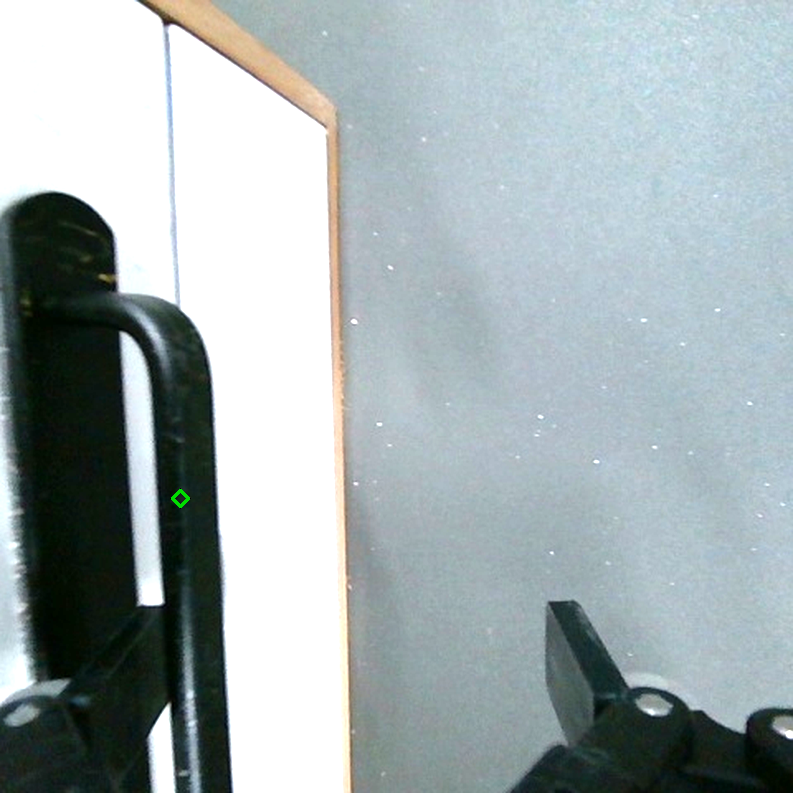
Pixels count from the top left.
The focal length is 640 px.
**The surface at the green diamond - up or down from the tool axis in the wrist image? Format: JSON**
{"estimate": "up"}

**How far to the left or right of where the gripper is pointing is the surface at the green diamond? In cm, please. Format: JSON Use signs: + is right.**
{"right_cm": -3.4}

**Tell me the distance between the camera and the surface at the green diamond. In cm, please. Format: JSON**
{"estimate_cm": 12.7}

